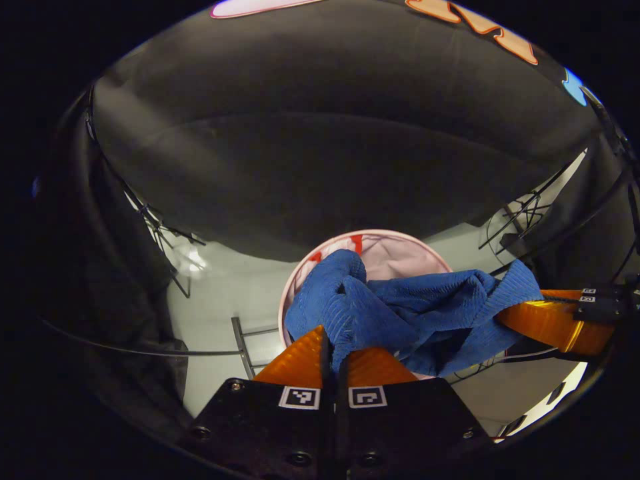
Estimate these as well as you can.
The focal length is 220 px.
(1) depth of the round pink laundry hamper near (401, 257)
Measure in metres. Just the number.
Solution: 0.49
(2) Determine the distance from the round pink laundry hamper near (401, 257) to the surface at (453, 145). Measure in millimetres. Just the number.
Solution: 333
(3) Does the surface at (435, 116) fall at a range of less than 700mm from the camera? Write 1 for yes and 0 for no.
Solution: 1
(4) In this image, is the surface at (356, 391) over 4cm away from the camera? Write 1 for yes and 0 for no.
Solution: 1
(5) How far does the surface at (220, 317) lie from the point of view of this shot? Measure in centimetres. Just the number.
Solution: 78
